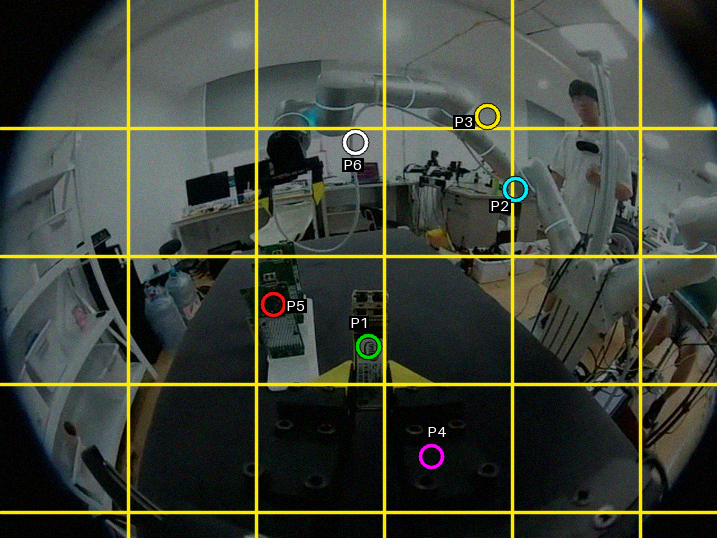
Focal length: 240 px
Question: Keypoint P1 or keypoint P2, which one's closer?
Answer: keypoint P1

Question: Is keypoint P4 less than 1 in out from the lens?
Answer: No

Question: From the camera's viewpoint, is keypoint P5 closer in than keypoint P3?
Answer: Yes

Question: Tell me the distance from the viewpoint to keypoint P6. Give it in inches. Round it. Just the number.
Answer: 111

